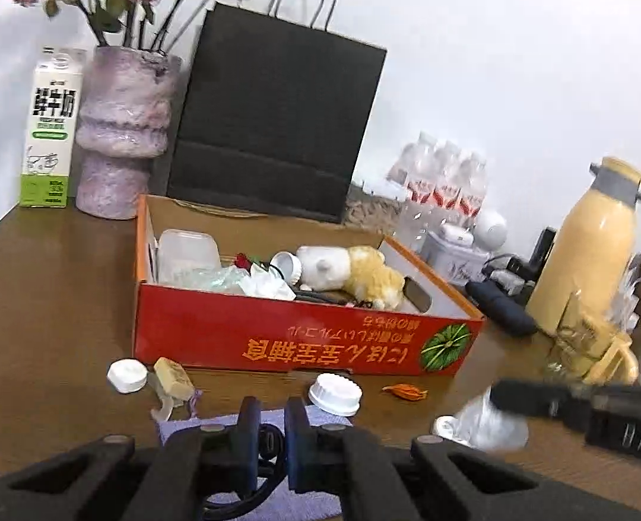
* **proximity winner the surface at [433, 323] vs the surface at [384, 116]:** The surface at [433, 323]
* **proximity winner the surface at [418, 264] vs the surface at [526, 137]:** The surface at [418, 264]
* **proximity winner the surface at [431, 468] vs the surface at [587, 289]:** The surface at [431, 468]
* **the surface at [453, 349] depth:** 419 mm
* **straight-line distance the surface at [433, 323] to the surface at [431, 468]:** 320 mm
